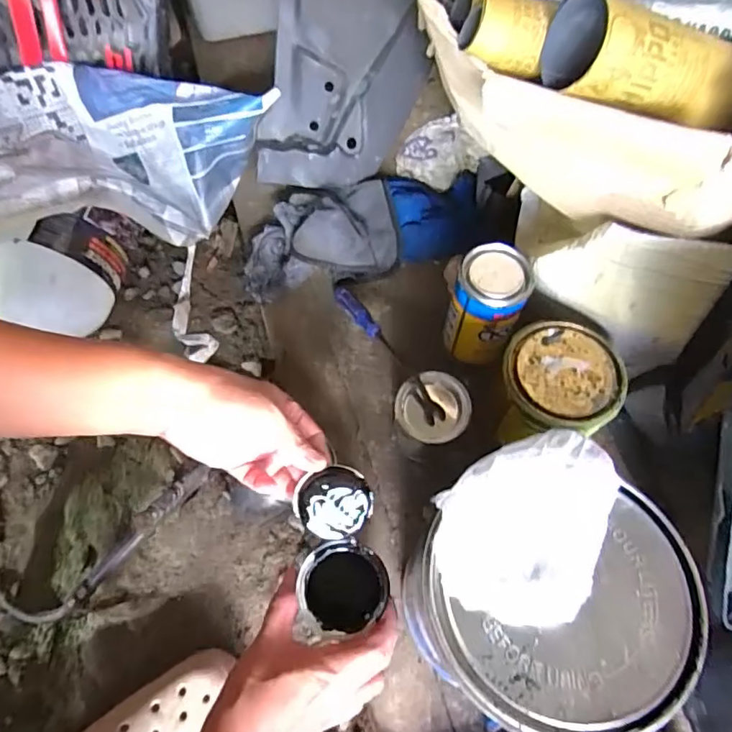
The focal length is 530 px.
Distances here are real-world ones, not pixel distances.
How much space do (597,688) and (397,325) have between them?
43.8 cm

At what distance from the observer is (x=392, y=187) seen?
0.698 meters

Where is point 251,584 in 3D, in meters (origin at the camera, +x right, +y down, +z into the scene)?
(-0.124, 0.235, 0.571)

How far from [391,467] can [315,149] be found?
0.415 metres

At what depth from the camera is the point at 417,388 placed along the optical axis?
20.97 inches

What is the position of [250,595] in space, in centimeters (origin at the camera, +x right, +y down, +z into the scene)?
(-12.4, 24.5, 56.7)

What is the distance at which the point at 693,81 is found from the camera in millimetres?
317

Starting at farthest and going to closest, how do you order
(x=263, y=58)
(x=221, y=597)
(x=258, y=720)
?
(x=263, y=58) → (x=221, y=597) → (x=258, y=720)

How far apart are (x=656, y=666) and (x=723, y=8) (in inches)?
15.52

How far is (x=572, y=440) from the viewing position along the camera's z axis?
0.356 meters

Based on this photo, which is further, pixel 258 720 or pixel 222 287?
pixel 222 287

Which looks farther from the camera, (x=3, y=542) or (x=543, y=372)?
(x=3, y=542)

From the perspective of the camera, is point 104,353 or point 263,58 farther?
point 263,58

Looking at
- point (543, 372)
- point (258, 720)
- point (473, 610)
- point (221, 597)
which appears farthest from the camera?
point (221, 597)

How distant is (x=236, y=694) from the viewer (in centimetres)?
37.2

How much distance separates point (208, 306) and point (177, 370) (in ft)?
1.171

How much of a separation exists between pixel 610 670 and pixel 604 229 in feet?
1.055

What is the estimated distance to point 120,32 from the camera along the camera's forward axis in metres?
0.723

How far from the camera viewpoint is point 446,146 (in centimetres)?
75.2

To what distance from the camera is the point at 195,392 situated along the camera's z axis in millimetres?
390

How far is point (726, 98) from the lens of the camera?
33.1 cm

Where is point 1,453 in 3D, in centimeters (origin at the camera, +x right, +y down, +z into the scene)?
(-44.8, 10.7, 65.1)

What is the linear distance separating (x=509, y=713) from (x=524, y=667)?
25 mm
